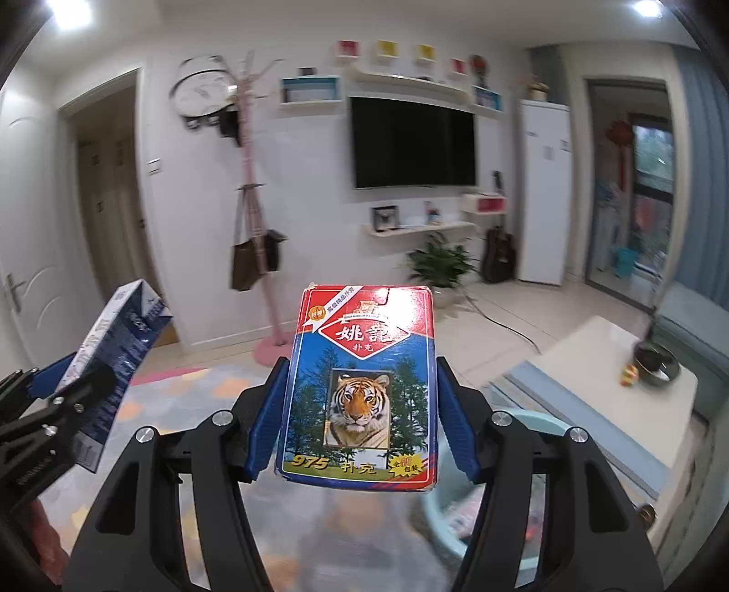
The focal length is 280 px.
How far is pixel x=513, y=86 from where the picture was taken in meters?
Approx. 1.84 m.
Tell me if pixel x=274, y=86 is beyond 0.6 m from the camera. Yes or no?
Yes.
Do you think pixel x=568, y=459 or pixel x=544, y=92 is closer to the camera?
Pixel x=568, y=459.
Measure pixel x=175, y=243 to pixel x=544, y=92, straight line. (Unit: meters)
Approx. 3.14 m.
Pixel x=527, y=363 or pixel x=466, y=183, farther from camera?
Pixel x=466, y=183.
